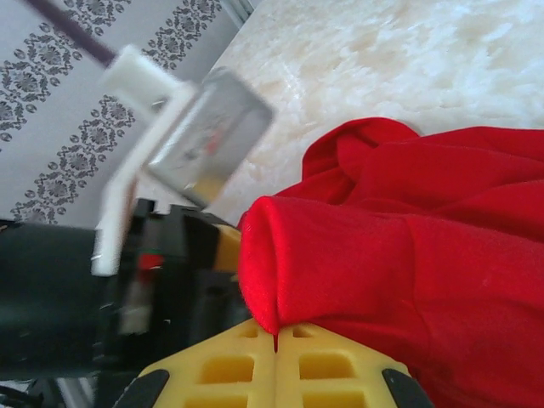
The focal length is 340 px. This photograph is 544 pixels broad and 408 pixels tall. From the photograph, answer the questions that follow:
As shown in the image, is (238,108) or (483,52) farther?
(483,52)

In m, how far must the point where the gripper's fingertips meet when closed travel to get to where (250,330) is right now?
0.014

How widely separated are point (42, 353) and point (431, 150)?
0.225 meters

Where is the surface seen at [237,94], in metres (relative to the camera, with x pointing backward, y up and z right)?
(-0.108, 0.036, -0.011)

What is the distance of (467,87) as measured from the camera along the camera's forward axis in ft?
0.968

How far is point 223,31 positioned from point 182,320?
0.775m

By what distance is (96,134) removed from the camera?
61.4 centimetres

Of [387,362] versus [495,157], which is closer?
[387,362]

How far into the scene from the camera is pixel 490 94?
278mm

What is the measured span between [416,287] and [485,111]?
228 millimetres

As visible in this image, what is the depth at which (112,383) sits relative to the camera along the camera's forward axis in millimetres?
108

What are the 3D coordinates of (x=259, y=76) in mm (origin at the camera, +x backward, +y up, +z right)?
(-532, 210, -20)

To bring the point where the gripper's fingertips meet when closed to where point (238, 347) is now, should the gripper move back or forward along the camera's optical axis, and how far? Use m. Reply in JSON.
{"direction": "back", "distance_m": 0.021}

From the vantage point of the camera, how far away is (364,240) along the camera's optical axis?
10.7cm

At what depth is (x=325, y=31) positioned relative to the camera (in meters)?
0.490

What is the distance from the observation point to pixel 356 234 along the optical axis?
0.107m

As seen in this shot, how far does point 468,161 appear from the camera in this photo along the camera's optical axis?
199 mm

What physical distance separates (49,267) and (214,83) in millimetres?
83

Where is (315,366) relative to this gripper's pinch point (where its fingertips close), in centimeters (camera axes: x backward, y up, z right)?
(2.2, 0.1, 0.9)

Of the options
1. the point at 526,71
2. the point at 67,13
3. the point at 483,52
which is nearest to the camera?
the point at 526,71

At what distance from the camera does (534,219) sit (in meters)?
0.157

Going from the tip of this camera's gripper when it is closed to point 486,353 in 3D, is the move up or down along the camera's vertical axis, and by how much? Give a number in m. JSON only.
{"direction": "down", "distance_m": 0.018}

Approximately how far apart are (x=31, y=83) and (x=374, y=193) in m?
0.581

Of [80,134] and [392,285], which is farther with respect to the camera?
[80,134]

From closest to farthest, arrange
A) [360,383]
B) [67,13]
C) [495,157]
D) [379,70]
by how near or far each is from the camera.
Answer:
[360,383] < [495,157] < [379,70] < [67,13]

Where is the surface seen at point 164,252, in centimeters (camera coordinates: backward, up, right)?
(-11.8, -1.6, -3.8)

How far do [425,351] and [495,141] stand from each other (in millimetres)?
168
